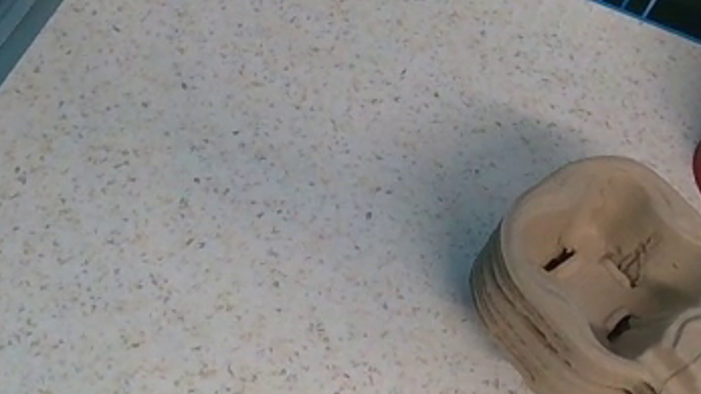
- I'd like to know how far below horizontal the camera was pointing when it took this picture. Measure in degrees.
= 57
